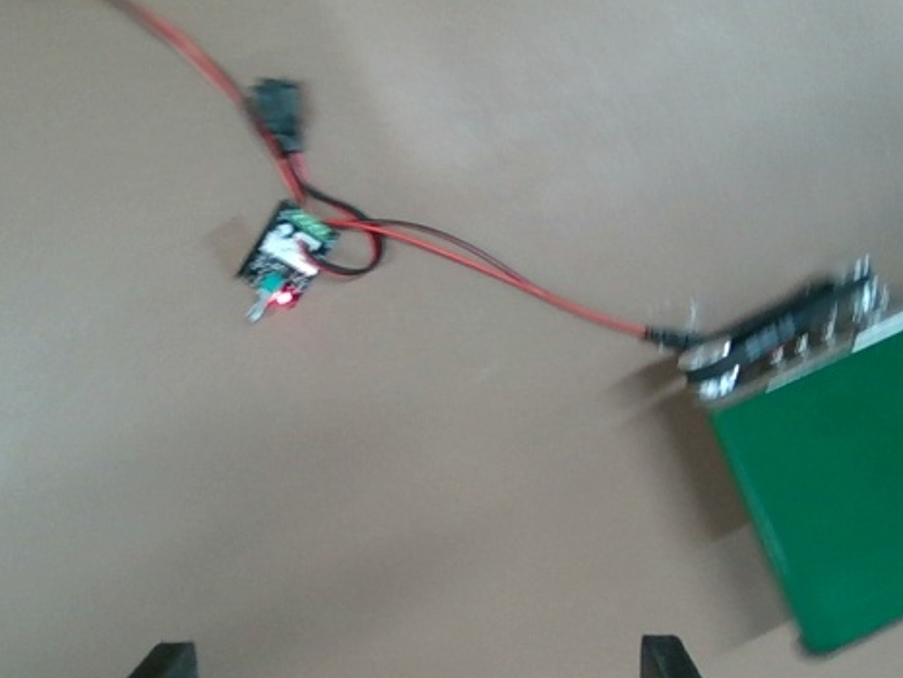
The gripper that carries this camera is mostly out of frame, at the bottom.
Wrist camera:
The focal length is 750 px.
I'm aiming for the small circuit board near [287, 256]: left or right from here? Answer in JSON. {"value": "left"}
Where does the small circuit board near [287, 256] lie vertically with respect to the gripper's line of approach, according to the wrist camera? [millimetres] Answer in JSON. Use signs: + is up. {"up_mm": 103}
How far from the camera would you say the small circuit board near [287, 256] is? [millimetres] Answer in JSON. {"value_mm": 405}
